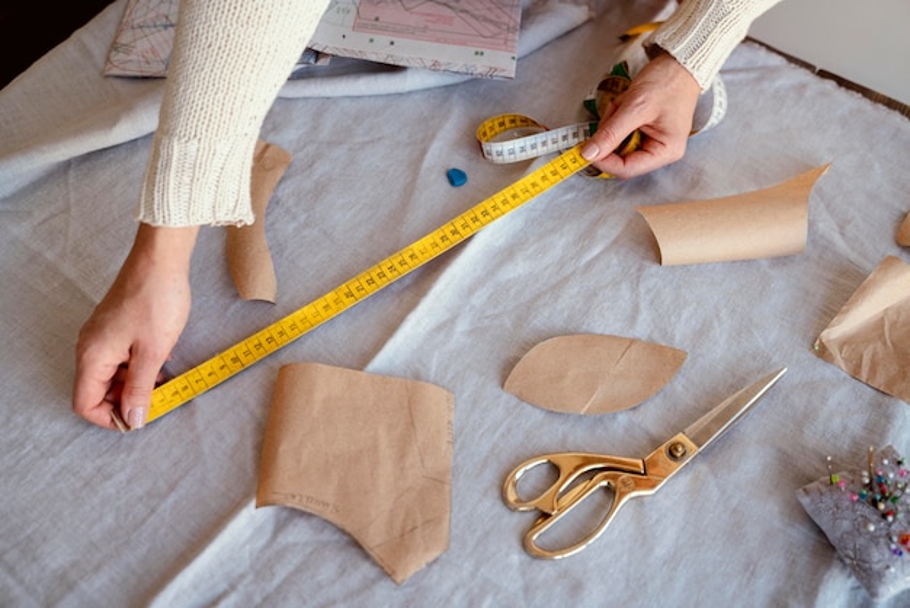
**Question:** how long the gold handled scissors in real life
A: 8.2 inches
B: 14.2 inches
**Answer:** A: 8.2 inches

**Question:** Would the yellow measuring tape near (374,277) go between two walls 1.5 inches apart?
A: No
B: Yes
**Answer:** B: Yes

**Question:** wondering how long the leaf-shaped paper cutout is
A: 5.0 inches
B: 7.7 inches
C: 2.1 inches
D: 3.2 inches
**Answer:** A: 5.0 inches

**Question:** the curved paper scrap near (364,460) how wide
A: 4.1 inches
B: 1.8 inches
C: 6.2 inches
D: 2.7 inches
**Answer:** C: 6.2 inches

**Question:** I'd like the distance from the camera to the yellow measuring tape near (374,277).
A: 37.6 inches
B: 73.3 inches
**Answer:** A: 37.6 inches

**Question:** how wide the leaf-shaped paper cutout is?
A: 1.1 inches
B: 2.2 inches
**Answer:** B: 2.2 inches

